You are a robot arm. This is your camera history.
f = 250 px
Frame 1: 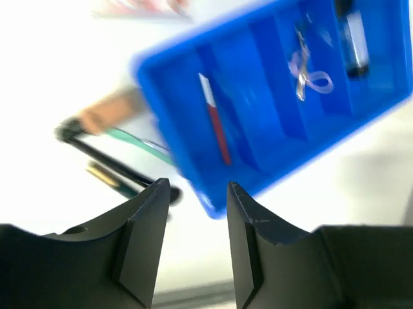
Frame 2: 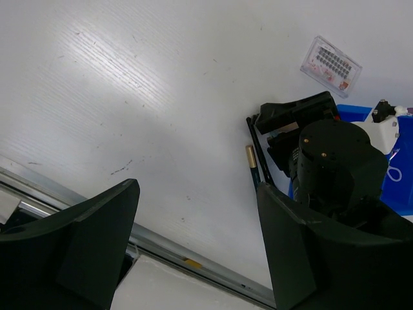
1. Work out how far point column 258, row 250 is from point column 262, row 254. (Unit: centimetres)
1.6 cm
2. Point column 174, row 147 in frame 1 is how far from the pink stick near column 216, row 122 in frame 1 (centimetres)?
10.2 cm
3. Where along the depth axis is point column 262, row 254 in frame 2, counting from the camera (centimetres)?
52.0 cm
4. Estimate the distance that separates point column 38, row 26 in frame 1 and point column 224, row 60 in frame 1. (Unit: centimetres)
21.4 cm
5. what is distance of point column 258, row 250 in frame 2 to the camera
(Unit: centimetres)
51.4 cm
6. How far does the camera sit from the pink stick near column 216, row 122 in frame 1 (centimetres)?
35.0 cm
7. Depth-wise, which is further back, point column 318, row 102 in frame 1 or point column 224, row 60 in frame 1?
point column 318, row 102 in frame 1
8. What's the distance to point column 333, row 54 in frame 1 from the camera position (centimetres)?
34.9 cm
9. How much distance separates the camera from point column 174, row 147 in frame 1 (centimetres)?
26.7 cm
